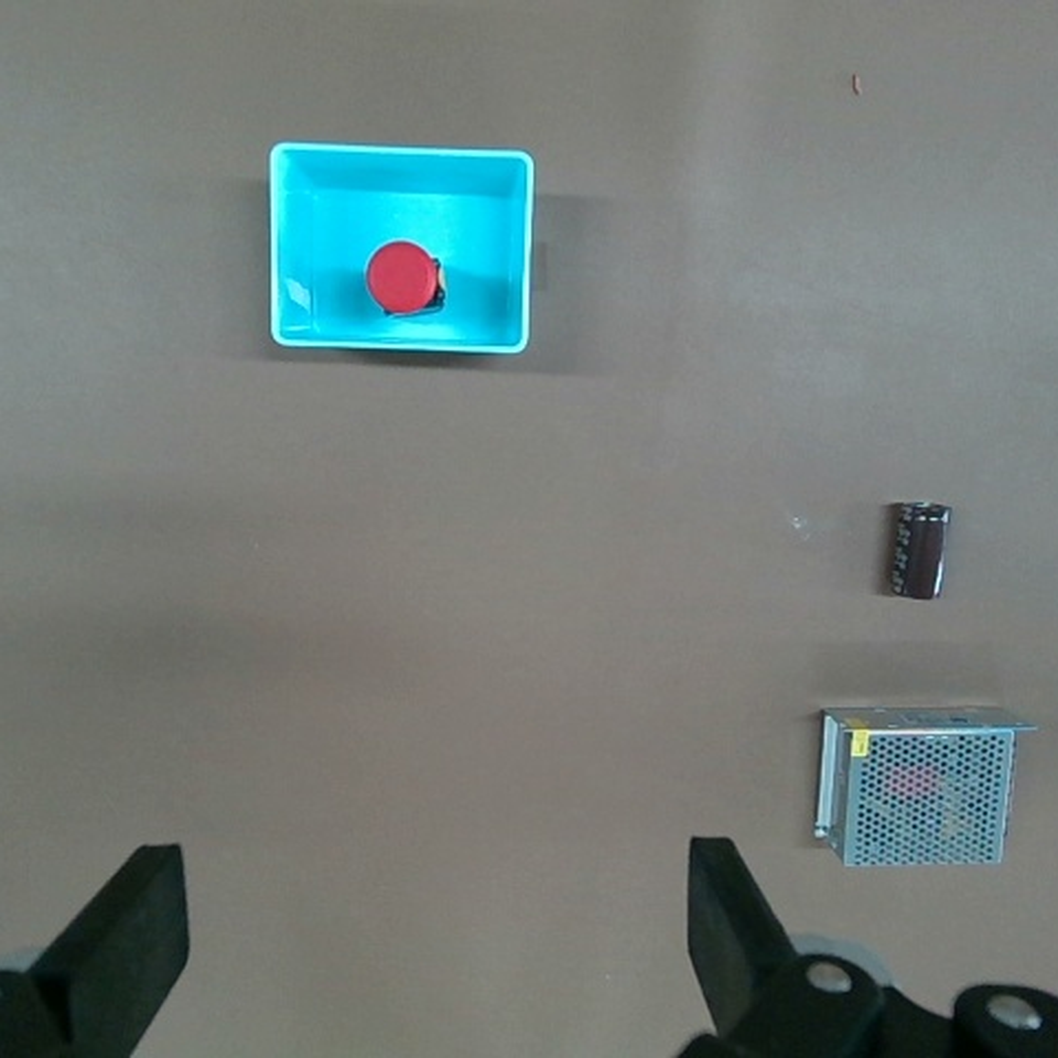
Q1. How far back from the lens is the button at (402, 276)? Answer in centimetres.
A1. about 46.6 centimetres

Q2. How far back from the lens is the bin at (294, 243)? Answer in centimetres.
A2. about 49.6 centimetres

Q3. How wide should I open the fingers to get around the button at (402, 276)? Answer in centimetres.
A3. about 4.1 centimetres

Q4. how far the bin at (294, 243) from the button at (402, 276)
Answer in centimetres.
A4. about 7.9 centimetres

